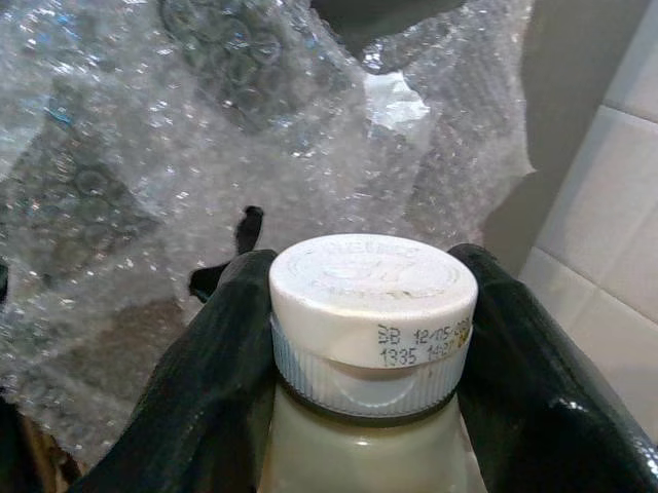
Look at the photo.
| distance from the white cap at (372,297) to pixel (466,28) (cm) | 22.6 |
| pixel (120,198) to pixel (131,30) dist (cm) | 6.0 |
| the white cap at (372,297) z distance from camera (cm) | 6.4 |
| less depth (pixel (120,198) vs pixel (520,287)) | pixel (520,287) |
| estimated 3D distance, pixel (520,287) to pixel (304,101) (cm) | 12.3 |
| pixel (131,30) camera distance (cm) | 13.1 |
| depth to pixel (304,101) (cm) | 16.9 |
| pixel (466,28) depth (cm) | 23.5 |
